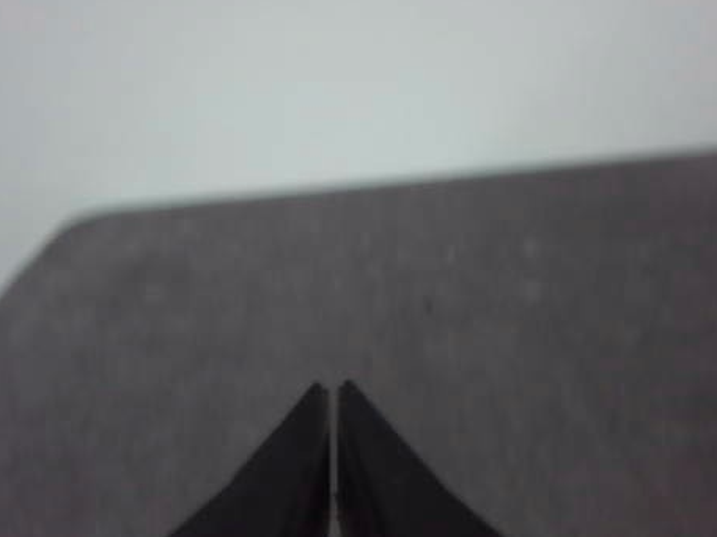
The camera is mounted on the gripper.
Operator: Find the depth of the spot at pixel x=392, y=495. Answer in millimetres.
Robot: 86
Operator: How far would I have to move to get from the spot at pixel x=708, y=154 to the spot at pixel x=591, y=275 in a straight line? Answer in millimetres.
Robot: 306
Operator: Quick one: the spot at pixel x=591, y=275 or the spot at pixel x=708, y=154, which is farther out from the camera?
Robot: spot at pixel x=708, y=154
